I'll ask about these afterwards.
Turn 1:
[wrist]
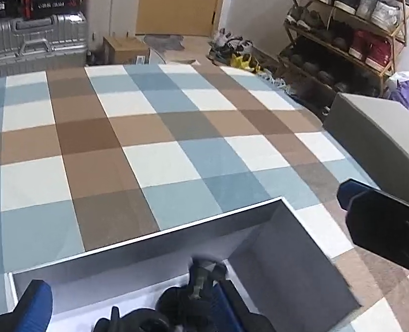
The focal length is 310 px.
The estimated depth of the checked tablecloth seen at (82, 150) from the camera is 29.6 centimetres.
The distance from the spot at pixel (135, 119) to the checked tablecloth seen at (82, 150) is 8.8 centimetres.
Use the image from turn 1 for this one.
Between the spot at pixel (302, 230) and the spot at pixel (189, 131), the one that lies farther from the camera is the spot at pixel (189, 131).
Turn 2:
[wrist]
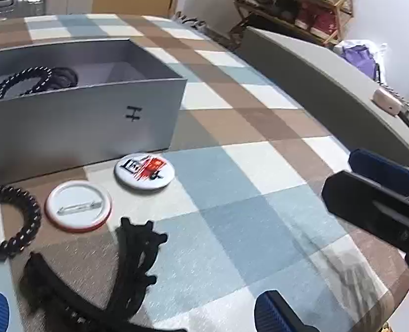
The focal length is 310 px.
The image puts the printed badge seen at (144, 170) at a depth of 21.5 centimetres.
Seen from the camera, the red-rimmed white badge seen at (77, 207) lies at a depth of 17.4 centimetres.
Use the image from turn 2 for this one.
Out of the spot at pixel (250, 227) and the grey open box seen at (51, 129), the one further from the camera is the spot at pixel (250, 227).
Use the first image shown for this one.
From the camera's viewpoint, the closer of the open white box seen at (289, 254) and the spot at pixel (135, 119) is the open white box seen at (289, 254).
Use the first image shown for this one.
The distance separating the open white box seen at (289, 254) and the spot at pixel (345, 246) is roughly 11.9 centimetres.
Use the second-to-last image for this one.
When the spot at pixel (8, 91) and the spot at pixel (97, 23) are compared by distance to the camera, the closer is the spot at pixel (8, 91).
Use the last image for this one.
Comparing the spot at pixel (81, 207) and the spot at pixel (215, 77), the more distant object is the spot at pixel (215, 77).
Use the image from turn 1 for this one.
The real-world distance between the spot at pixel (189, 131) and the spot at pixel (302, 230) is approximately 20.9 centimetres.
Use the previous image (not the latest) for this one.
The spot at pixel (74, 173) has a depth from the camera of 26.7 centimetres.
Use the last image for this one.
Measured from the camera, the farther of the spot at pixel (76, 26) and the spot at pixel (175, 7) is the spot at pixel (175, 7).
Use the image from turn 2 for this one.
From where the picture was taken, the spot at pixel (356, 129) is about 44.5 centimetres away.
